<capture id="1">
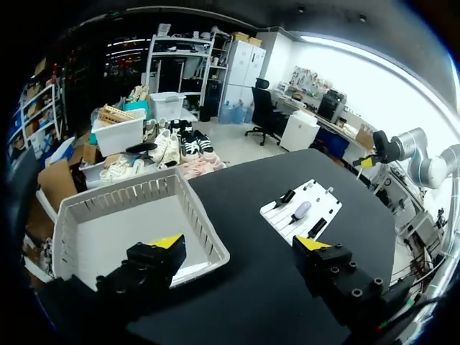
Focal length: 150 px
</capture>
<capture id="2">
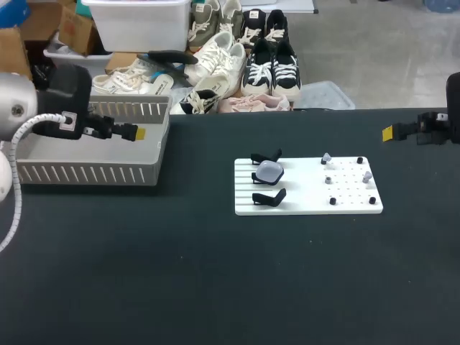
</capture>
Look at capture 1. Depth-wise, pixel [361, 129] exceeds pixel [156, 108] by 67 cm.
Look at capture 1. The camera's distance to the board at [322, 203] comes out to 45 cm.
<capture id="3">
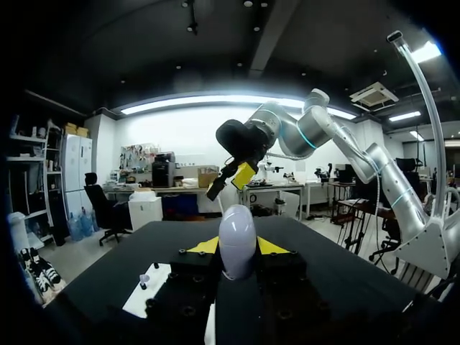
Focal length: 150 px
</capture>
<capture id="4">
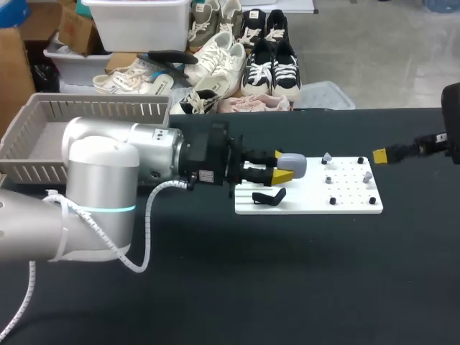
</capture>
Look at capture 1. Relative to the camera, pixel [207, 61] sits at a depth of 222 cm.
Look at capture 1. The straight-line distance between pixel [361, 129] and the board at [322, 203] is 226 cm.
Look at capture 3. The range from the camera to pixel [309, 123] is 36 cm.
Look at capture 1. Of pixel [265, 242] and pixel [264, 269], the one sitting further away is pixel [265, 242].
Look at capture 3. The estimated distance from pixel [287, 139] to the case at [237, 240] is 39 cm.
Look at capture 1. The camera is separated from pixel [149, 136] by 95 cm.
